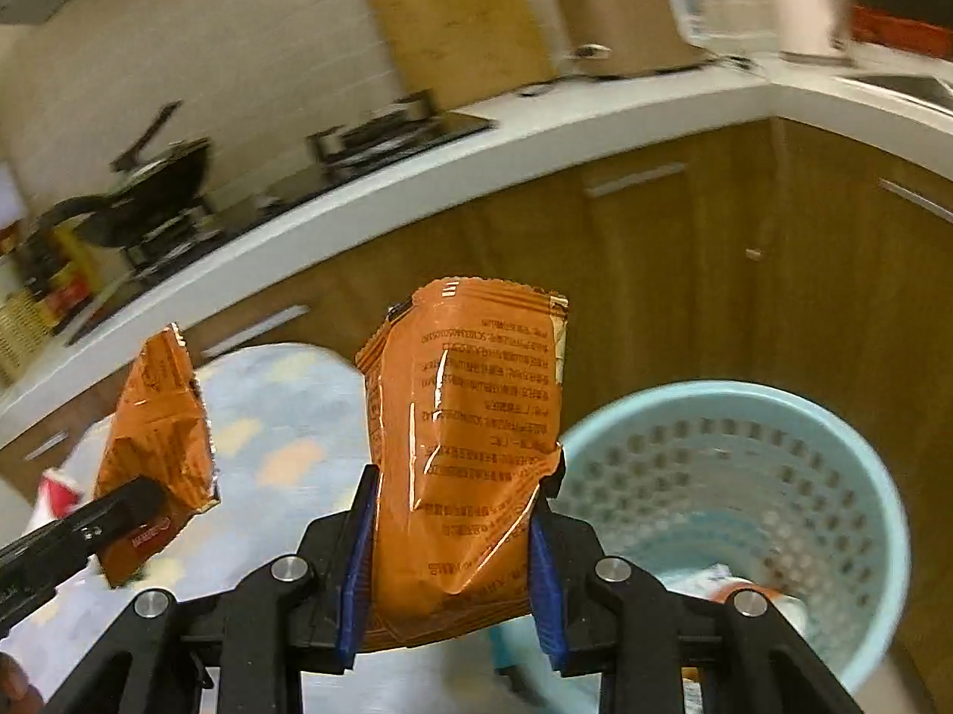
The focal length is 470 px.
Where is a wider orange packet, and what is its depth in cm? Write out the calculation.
Location: (464, 371)
Edge pixels: (375, 463), (558, 463)
Size in the image = 558 - 375 = 183 px
Actual size ~ 4.4 cm
Distance from the camera = focal length * actual size / size in the image = 470 * 4.4 / 183 = 11.3 cm
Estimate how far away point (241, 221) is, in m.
0.587
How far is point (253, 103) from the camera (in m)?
0.838
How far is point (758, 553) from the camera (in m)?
0.348
